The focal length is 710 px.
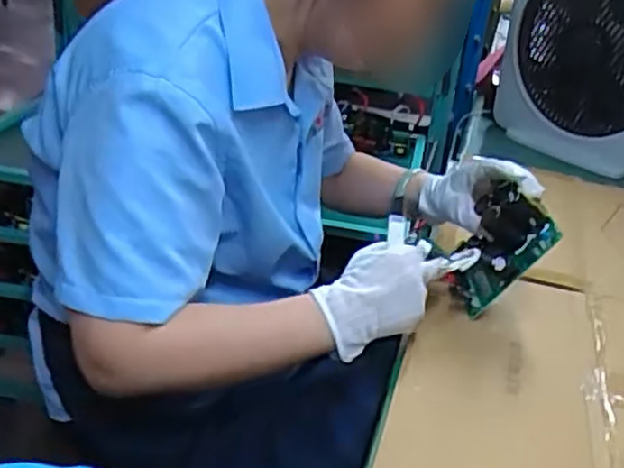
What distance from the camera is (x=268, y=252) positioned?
0.751 metres

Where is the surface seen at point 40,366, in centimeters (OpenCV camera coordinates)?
(-30.1, 15.0, 86.1)

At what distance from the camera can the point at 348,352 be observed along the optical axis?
669mm

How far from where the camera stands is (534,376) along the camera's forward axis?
68.7cm

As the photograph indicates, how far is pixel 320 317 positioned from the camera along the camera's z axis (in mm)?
666

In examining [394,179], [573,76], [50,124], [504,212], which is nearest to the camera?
[50,124]

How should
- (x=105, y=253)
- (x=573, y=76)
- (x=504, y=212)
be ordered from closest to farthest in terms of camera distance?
(x=105, y=253), (x=504, y=212), (x=573, y=76)

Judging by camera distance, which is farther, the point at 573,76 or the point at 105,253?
the point at 573,76

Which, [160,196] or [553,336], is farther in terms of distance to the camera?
[553,336]

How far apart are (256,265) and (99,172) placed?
8.02 inches

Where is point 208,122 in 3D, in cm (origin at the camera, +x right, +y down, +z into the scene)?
(-8.2, -9.3, 60.8)

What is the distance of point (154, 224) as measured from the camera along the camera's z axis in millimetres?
616

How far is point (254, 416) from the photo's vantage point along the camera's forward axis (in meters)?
0.775

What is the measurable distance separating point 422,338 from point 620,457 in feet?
0.735

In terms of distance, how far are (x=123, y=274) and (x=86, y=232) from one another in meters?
0.049

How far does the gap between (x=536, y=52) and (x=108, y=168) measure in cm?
105.1

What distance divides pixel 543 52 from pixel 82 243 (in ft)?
3.494

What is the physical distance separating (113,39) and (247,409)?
0.394 m

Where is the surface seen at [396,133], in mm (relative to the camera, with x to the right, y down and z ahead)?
(202, -237, 1655)

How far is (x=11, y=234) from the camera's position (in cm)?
139.5

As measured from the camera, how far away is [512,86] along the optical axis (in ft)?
4.823

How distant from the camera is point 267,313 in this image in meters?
0.659
